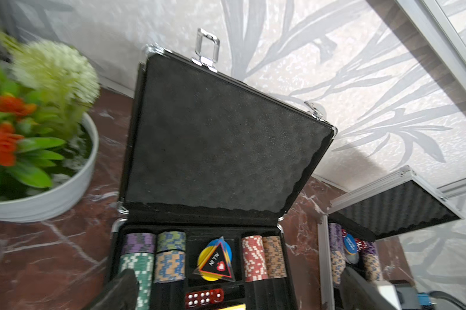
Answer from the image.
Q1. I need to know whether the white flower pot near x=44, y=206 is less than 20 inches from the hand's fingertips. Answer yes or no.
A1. Yes.

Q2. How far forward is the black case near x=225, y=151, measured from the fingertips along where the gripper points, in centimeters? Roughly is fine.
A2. Approx. 20 centimeters.

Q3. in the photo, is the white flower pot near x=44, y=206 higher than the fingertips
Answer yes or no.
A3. Yes.

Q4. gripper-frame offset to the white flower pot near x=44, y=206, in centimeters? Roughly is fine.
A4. Go 20 centimeters to the left, 3 centimeters down and 10 centimeters forward.

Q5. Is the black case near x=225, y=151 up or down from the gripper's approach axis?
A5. To aim directly at the black case near x=225, y=151, the end effector must shift, in its own frame, down.

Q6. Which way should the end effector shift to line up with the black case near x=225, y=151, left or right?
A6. Easy: left.

